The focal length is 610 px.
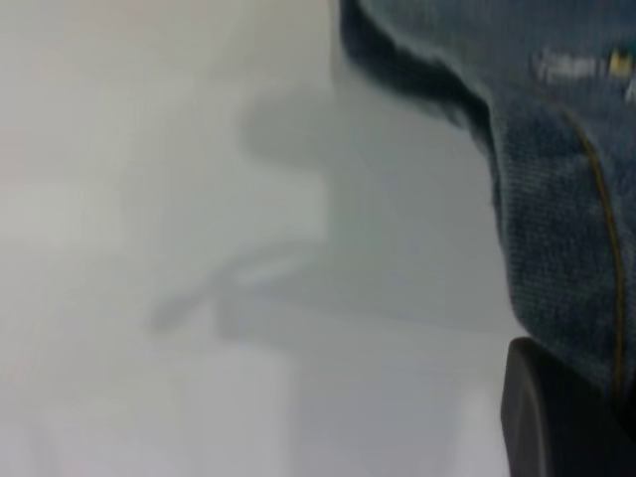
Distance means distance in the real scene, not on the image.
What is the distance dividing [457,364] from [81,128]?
184mm

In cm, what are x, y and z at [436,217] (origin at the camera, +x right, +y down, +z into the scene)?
(4.7, -1.2, 25.4)

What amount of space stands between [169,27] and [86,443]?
0.178m

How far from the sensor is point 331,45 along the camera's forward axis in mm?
247

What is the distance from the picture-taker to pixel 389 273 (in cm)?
25.7

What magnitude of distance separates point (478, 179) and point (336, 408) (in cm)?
11.4

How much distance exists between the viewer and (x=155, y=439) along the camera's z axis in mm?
263

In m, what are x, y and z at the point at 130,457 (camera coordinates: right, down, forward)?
(-0.083, 0.092, 0.264)

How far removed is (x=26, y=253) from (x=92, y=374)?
0.189 ft

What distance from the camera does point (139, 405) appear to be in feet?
0.859

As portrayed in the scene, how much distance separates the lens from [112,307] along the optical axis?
258mm

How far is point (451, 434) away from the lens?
264 millimetres

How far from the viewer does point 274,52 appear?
0.246 meters

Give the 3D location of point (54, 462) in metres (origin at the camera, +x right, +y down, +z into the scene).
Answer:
(-0.116, 0.094, 0.264)

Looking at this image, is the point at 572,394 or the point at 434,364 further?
the point at 434,364

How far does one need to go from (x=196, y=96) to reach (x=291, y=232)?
6.7 cm

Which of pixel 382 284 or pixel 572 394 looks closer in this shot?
pixel 572 394

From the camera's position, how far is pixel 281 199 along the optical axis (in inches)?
9.97

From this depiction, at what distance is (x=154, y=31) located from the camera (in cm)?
24.5

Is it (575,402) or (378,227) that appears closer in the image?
(575,402)

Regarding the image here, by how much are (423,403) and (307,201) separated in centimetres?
10.1
